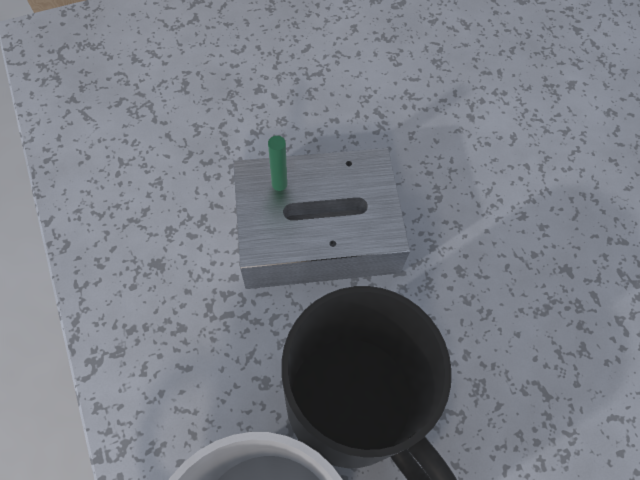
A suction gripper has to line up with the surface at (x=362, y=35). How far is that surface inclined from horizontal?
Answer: roughly 0°
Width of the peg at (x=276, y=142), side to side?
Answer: roughly 1.0 centimetres
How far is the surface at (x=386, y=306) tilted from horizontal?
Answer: roughly 90°
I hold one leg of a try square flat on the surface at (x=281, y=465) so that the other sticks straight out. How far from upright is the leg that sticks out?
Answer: roughly 0°
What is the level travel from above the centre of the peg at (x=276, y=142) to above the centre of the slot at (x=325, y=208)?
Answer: roughly 3.4 centimetres
